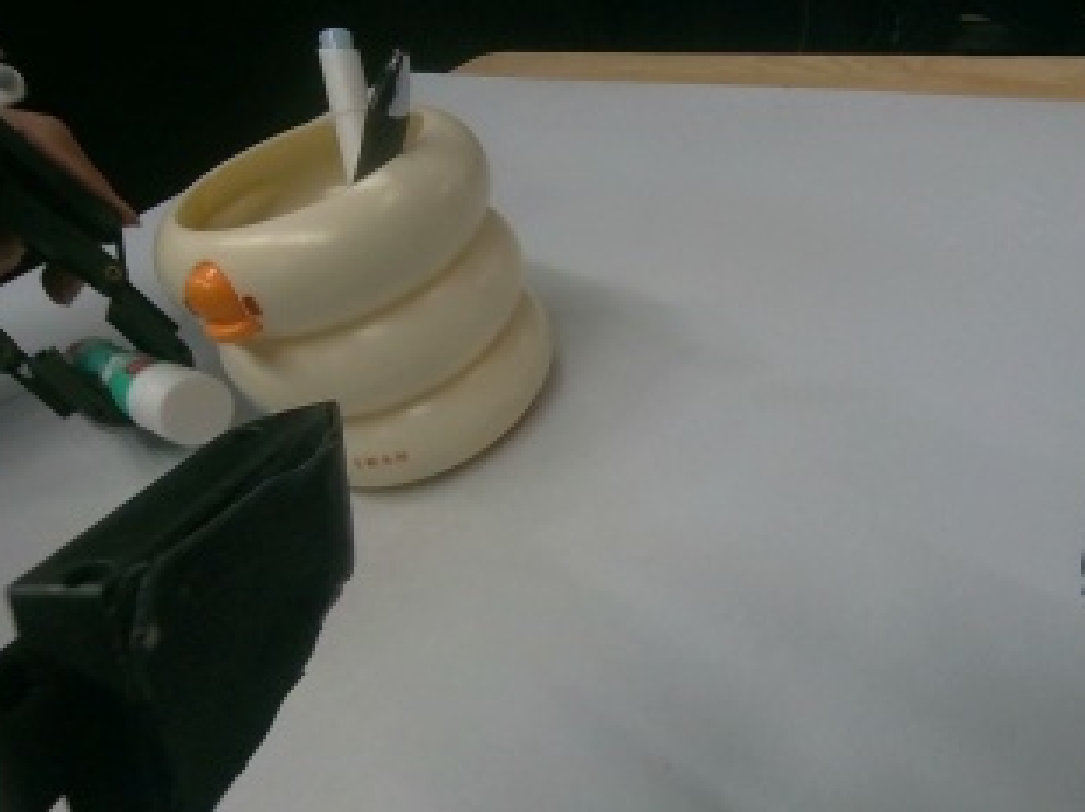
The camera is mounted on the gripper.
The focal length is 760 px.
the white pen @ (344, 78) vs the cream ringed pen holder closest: The cream ringed pen holder.
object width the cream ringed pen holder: 9cm.
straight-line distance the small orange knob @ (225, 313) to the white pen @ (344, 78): 9cm.
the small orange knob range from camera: 20cm.
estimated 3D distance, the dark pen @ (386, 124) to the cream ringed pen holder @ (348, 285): 5cm.
